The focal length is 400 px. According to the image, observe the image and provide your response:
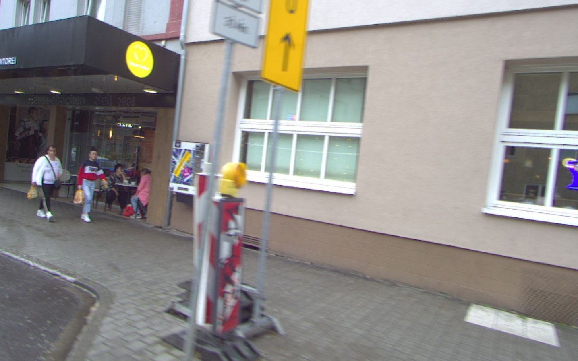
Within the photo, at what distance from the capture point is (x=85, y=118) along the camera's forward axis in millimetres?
12020

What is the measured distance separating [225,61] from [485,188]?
440cm

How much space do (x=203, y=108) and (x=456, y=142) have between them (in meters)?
4.86

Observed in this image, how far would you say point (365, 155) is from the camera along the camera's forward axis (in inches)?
256

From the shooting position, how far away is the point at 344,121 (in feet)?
23.8

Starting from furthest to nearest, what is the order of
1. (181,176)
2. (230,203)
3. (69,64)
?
1. (181,176)
2. (69,64)
3. (230,203)

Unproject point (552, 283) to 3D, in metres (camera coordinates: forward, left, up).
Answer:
(5.30, -3.33, -1.26)

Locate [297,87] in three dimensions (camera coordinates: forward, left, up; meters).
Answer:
(3.68, -0.07, 0.82)

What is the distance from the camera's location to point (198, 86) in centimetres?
826

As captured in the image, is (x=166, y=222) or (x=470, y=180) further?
(x=166, y=222)

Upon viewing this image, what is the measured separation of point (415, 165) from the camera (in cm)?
615

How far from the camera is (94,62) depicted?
666 centimetres

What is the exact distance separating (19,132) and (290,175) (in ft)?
38.7

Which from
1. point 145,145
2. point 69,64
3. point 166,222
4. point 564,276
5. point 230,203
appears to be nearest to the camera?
point 230,203

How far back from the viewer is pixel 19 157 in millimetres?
13935

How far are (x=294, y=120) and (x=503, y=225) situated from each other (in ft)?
12.6

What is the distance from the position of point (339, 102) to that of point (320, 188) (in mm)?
1626

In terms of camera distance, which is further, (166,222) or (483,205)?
(166,222)

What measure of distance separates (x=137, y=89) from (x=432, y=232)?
6678 millimetres

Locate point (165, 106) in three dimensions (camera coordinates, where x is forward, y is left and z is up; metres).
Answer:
(8.80, 2.79, 1.60)

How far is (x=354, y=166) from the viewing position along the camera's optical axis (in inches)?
281

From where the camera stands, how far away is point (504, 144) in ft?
19.5

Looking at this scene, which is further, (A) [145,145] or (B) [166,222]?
(A) [145,145]
